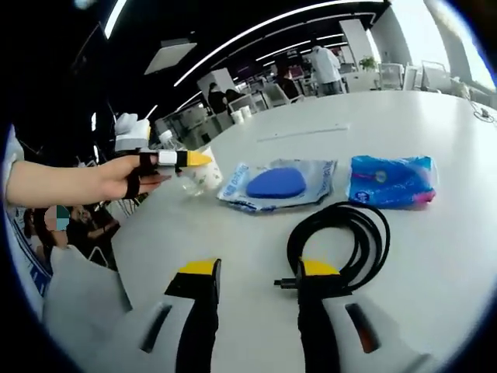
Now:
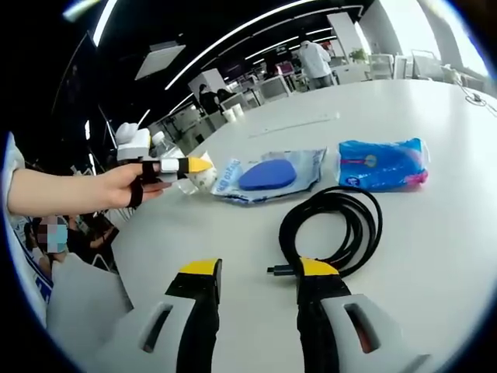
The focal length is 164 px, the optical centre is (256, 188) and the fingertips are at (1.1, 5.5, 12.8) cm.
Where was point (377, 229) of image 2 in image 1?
[384, 246]
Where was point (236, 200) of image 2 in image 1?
[243, 207]
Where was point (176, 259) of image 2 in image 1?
[177, 260]
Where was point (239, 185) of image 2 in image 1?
[247, 191]
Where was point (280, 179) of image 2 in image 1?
[289, 188]
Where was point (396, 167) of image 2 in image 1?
[405, 184]
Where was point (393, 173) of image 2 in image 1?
[402, 191]
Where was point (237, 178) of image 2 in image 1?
[244, 184]
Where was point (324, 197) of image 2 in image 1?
[334, 211]
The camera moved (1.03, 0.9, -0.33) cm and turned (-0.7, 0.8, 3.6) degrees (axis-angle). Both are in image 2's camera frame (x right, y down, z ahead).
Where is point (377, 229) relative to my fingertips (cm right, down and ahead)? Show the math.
In image 1: (384, 246)
Lens distortion: too large to triangulate
Estimated depth ≈ 13.1 cm
Right of the camera ≈ 12.3 cm
Down from the camera ≈ 4.2 cm
Offset = (right, down, depth) - fingertips = (12.3, 4.2, 13.1) - (1.1, 5.5, 12.8) = (11.2, -1.3, 0.3) cm
Is that point where the fingertips would close? no
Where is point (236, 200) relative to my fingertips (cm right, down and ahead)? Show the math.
In image 1: (243, 207)
Lens distortion: small
Corrected for the turn = (243, 207) rotated by (0.7, -0.8, -3.6) degrees = (242, 206)
Parallax in x = 242 - 236 = 6 px, too small to triangulate
Estimated depth ≈ 27.3 cm
Right of the camera = (x - centre x) * depth / focal length = (236 - 256) * 27.3 / 164 = -3.3 cm
Down from the camera = (y - centre y) * depth / focal length = (200 - 188) * 27.3 / 164 = 2.0 cm
Offset = (right, down, depth) - fingertips = (-3.3, 2.0, 27.3) - (1.1, 5.5, 12.8) = (-4.4, -3.5, 14.5) cm
Is that point where the fingertips would close? no
